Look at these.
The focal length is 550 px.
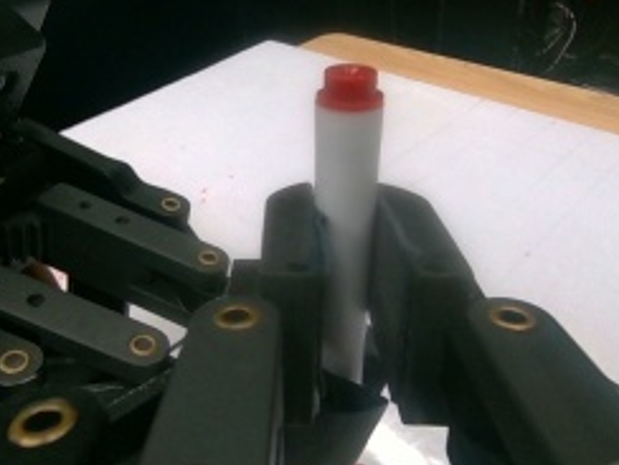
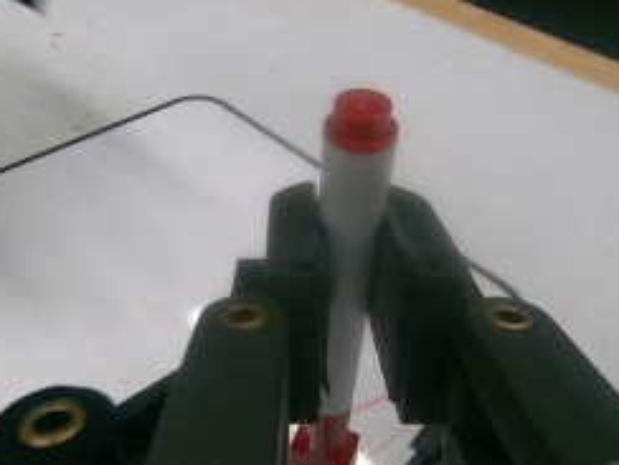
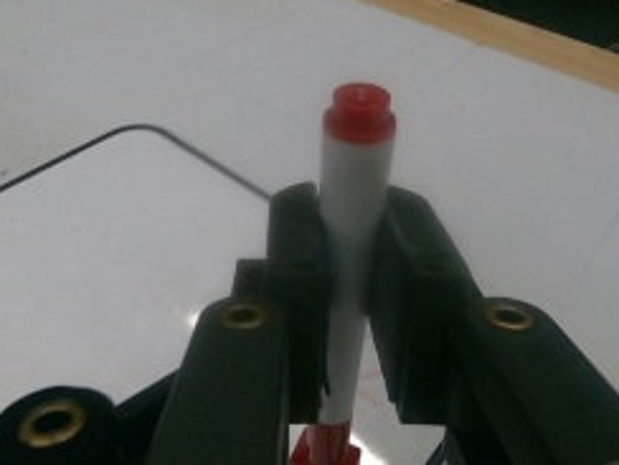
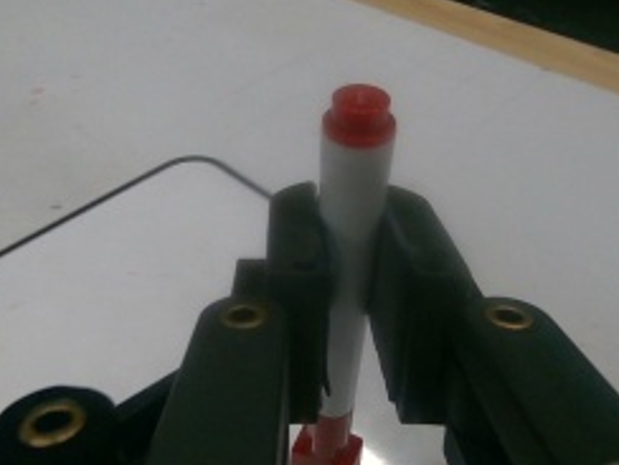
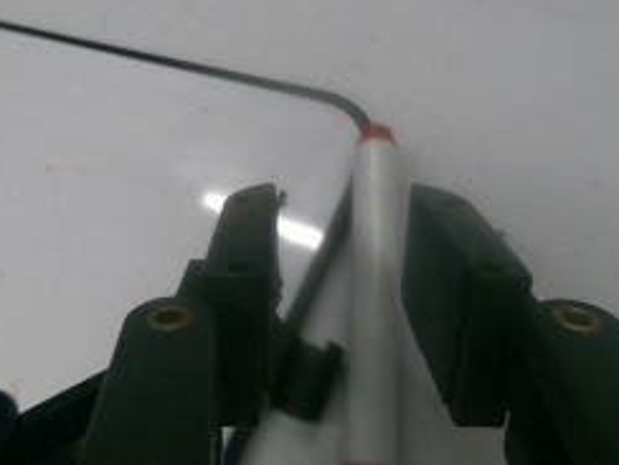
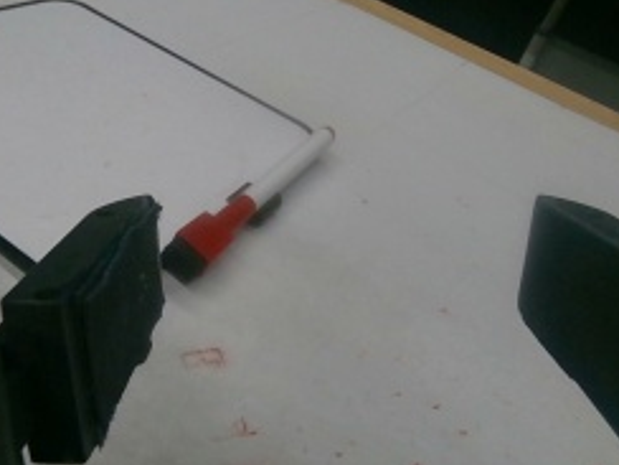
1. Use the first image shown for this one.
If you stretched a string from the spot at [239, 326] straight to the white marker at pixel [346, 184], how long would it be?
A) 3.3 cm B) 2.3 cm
A
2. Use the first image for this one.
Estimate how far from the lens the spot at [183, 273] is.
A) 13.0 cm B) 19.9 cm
A
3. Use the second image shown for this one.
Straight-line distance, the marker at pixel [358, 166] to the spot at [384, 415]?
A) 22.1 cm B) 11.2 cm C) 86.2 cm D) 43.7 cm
B
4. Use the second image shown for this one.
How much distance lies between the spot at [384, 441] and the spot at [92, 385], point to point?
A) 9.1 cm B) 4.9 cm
A
